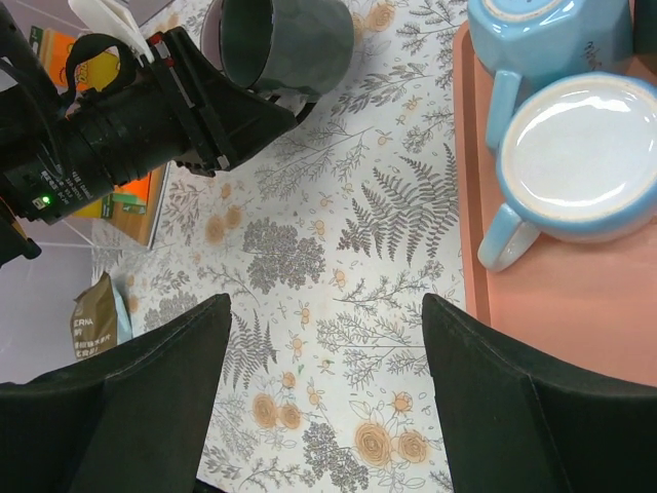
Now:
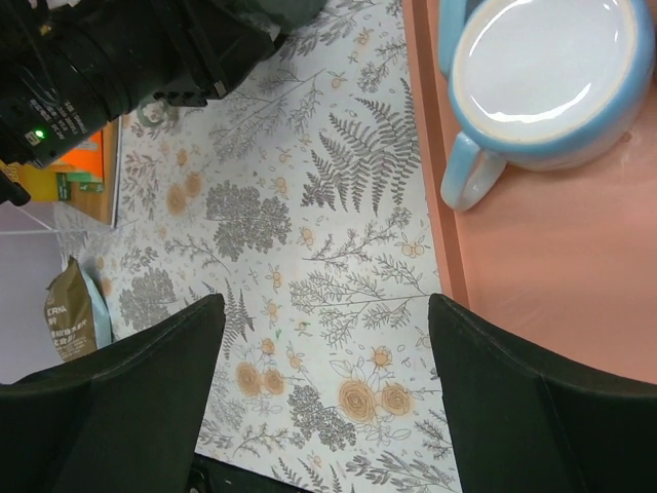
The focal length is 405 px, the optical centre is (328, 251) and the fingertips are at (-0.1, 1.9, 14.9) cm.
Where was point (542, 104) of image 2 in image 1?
[581, 192]
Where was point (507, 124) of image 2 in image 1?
[549, 203]
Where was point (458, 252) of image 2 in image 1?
[487, 308]
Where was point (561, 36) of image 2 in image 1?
[601, 138]
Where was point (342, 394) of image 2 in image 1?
[358, 436]
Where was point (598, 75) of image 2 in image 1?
[632, 176]
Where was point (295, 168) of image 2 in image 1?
[334, 213]
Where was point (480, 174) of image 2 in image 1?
[516, 240]
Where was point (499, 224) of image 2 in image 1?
[529, 286]
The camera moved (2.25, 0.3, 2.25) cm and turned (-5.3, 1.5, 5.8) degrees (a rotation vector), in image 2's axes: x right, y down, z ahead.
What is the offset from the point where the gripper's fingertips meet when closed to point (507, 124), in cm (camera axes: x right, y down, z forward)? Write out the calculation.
Same point in image 1: (549, 203)
Lens distortion: small
With the camera's turn undone = (549, 203) rotated by (5.3, -1.5, -5.8) degrees = (531, 144)
Parallax in x = 531 - 507 = 24 px
Pixels from centre = 531 - 328 = 203 px
Depth = (focal length * move right - pixels from centre * move ahead) / parallax = (405 * 2.25 - 203 * 2.25) / 24 = (911.25 - 456.75) / 24 = 454.5 / 24 = 18.9 cm
Right of the camera = (x - centre x) * depth / focal length = (507 - 328) * 18.9 / 405 = 8.4 cm
Down from the camera = (y - centre y) * depth / focal length = (124 - 251) * 18.9 / 405 = -5.9 cm
Offset = (right, down, depth) - fingertips = (8.4, -5.9, 18.9) - (-0.1, 1.9, 14.9) = (8.5, -7.8, 4.0) cm
Is that point where the fingertips would close? no
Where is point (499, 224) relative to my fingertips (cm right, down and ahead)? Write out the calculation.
Same point in image 1: (529, 286)
Lens distortion: small, but there's too little parallax to triangulate reliably
Depth: about 27.4 cm
Right of the camera = (x - centre x) * depth / focal length = (499 - 328) * 27.4 / 405 = 11.6 cm
Down from the camera = (y - centre y) * depth / focal length = (224 - 251) * 27.4 / 405 = -1.8 cm
Offset = (right, down, depth) - fingertips = (11.6, -1.8, 27.4) - (-0.1, 1.9, 14.9) = (11.7, -3.7, 12.5) cm
Is that point where the fingertips would close? no
